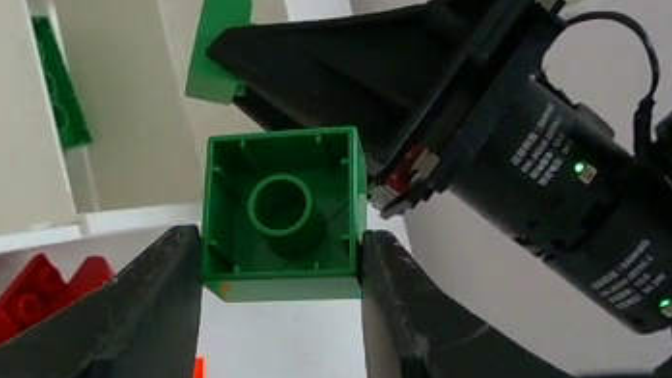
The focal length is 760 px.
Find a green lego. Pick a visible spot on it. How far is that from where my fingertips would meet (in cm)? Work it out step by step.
Where the fingertips would meet: pixel (292, 245), depth ~ 14.9 cm
Green lego: pixel (286, 191), depth ~ 15.7 cm
Ahead = object depth - fingertip depth = 15.7 - 14.9 = 0.8 cm
Right of the fingertips ~ -0.2 cm
Down from the fingertips ~ -1.0 cm
Straight-line distance = sqrt(ahead**2 + right**2 + down**2) = sqrt(0.8**2 + (-0.2)**2 + (-1.0)**2) = 1.3 cm
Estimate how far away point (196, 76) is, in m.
0.285
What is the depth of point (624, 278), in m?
0.289
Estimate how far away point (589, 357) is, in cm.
74.4
